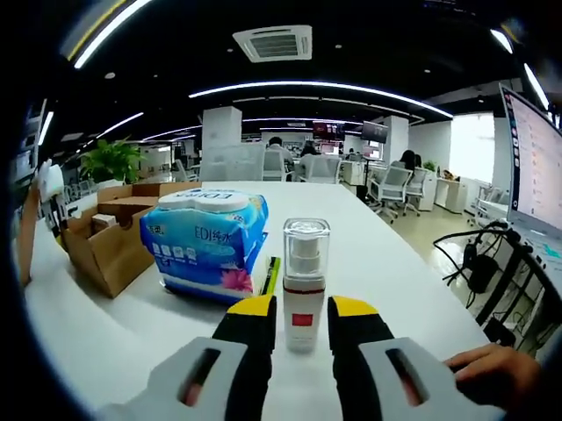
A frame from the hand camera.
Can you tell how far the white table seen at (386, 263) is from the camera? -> 11.1 inches.
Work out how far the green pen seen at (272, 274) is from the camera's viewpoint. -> 9.9 inches.
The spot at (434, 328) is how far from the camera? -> 5.5 inches.
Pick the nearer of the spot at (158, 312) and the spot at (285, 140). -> The spot at (158, 312).
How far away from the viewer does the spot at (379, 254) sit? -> 12.2 inches.
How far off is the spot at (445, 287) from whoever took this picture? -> 7.9 inches.
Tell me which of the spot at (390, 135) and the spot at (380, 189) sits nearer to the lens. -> The spot at (380, 189).
